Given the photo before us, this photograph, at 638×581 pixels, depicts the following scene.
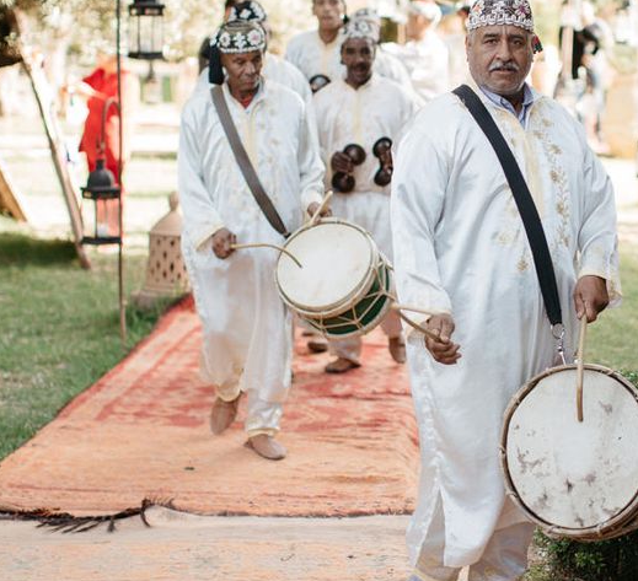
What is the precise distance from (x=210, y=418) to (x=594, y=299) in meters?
3.43

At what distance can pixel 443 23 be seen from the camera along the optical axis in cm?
2309

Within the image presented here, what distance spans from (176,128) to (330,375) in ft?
81.6

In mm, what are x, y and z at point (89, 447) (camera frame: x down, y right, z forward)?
(768, -1122, 6614)

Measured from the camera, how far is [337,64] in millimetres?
9001

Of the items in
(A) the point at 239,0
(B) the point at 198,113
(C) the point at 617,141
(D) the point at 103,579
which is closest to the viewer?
(D) the point at 103,579

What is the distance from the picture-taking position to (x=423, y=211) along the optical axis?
4.01 m

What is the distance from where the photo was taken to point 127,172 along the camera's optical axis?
2071 centimetres

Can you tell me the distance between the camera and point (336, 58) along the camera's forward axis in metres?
9.05

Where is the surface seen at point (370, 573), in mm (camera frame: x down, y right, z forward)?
(998, 182, 4800)

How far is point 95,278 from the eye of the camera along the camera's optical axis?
11726 mm

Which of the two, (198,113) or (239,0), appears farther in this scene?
(239,0)

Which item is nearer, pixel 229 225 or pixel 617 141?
pixel 229 225

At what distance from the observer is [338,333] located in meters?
5.39

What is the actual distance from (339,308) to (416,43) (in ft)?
21.2

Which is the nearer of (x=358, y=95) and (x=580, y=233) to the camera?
(x=580, y=233)

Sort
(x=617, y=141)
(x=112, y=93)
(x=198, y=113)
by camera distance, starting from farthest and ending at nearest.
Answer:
(x=617, y=141) > (x=112, y=93) > (x=198, y=113)

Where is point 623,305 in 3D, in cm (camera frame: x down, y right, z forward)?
(11, 234, 1043)

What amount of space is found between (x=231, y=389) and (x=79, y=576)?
2.13 metres

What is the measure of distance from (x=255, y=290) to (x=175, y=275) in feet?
12.5

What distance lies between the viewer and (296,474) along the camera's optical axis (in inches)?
243

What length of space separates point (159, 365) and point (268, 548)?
353cm

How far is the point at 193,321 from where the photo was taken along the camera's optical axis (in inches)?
385
